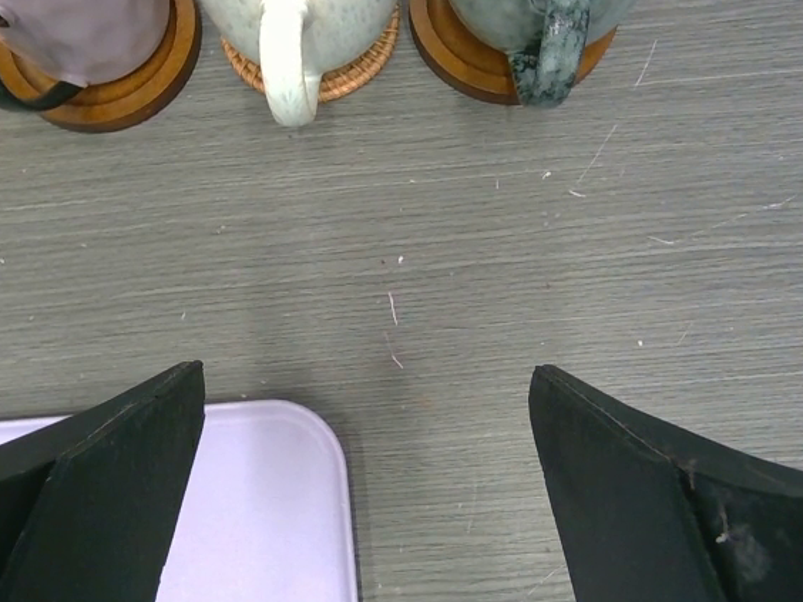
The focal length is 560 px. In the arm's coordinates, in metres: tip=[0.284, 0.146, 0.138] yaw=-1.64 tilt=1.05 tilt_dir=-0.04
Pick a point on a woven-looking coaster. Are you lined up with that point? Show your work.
Woven-looking coaster: pixel (353, 76)
Going straight down, the gripper lands at: (382, 390)
Error right in the picture: about -0.013 m
Error up in the picture: about 0.161 m
Picture right, in the arm's axes = (cos(yaw), sin(yaw)) = (cos(-1.64), sin(-1.64)) = (-0.069, -0.998)
Picture up, in the arm's axes = (-sin(yaw), cos(yaw)) = (0.998, -0.069)
Move = error right * picture right + error up * picture up = -0.013 * (-0.069, -0.998) + 0.161 * (0.998, -0.069) = (0.162, 0.002) m
New position = tip + move = (0.284, 0.146) + (0.162, 0.002) = (0.446, 0.148) m
Distance to move = sqrt(0.162^2 + 0.002^2) = 0.162 m
Lined up (within 0.02 m)? 0.162 >= 0.02, so no
